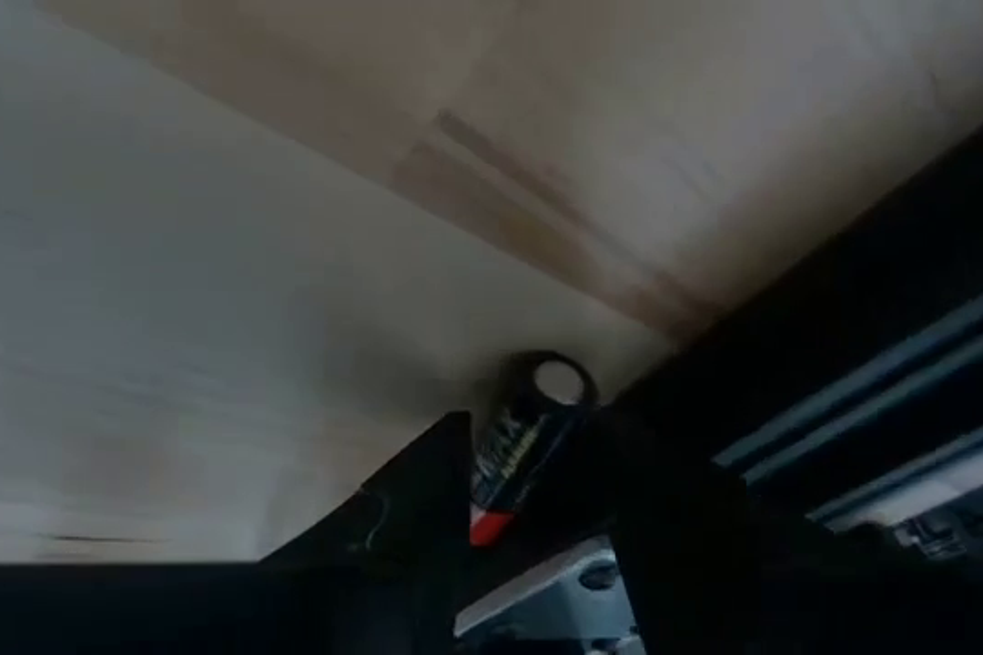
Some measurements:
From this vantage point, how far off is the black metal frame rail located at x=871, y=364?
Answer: The camera is 10.0 centimeters from the black metal frame rail located at x=871, y=364.
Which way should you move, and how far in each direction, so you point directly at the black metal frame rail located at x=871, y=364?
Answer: The move is 5.7 centimeters to the right and 1.5 centimeters up.
